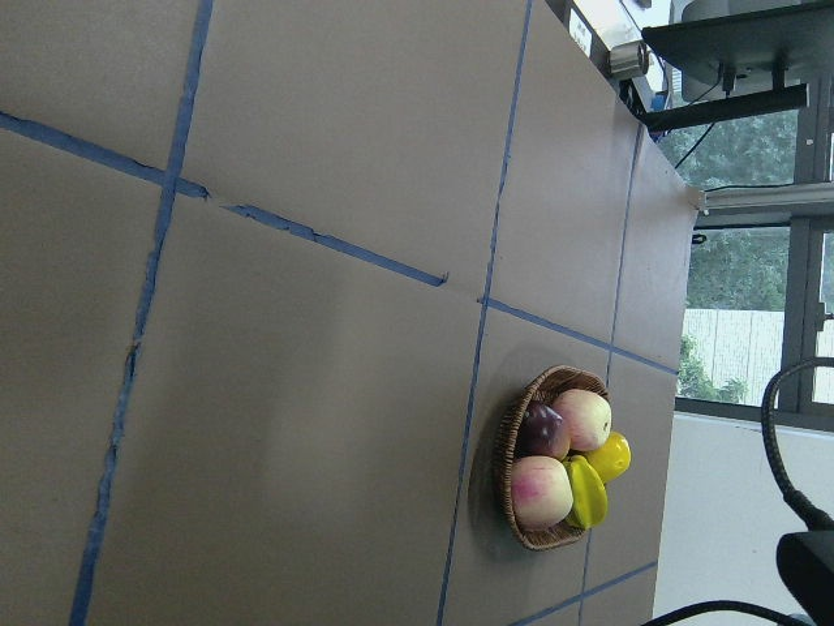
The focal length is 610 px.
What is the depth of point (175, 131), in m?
0.396
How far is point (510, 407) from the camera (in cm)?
73.8
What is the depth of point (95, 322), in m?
0.362
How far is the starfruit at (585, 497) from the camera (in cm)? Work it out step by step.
Physical span: about 9.4 cm
Opposite edges: (584, 456), (587, 528)
Apparent span = sqrt((587 - 584)^2 + (528 - 456)^2) = 72 px
Depth = focal length * physical span / apparent span = 610 * 9.4 / 72 = 79.6 cm
